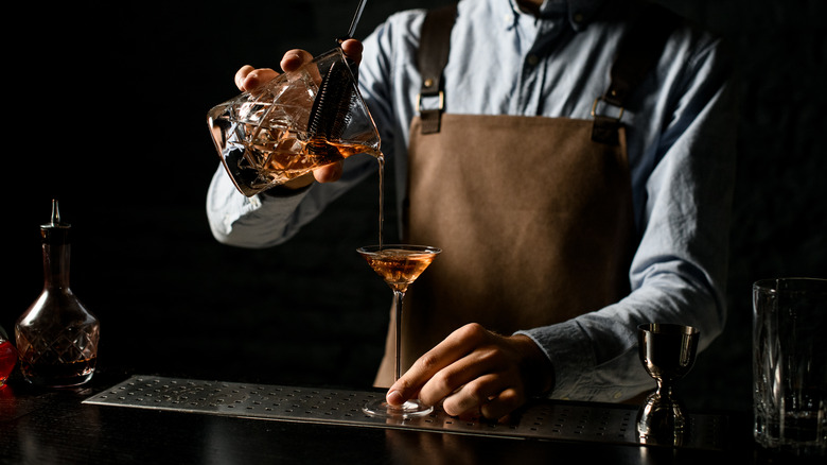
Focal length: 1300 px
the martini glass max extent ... 0.17 m
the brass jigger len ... 0.11 m
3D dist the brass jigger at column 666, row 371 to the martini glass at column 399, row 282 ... 0.28 m
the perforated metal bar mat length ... 0.59 m
